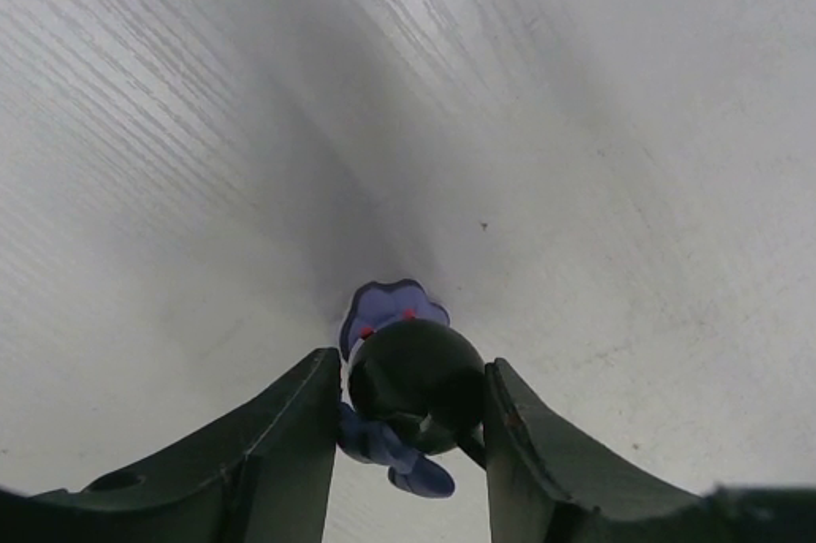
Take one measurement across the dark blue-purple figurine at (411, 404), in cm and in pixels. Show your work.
Real span ≈ 5.6 cm
Opposite edges: (411, 280), (411, 491)
Apparent span = 491 - 280 = 211 px
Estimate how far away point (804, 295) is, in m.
0.203
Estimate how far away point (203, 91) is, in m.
0.140
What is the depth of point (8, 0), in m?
0.125
